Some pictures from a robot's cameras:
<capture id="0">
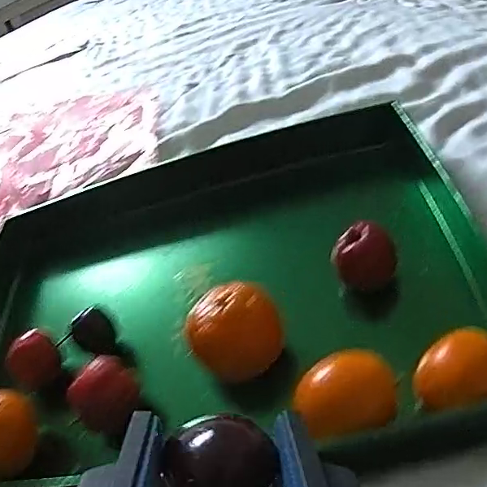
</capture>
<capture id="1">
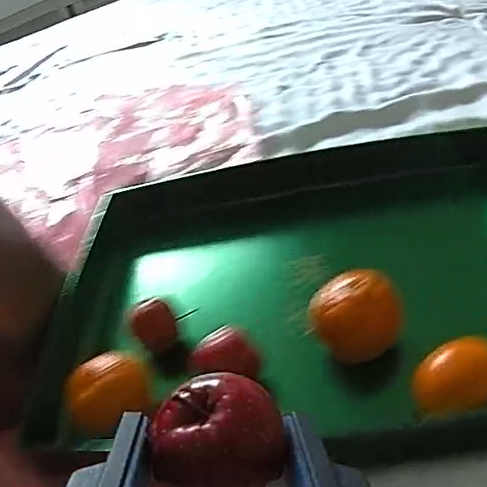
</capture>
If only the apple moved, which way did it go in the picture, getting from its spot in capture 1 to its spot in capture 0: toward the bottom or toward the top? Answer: toward the top
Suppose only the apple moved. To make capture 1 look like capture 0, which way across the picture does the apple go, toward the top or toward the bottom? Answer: toward the top
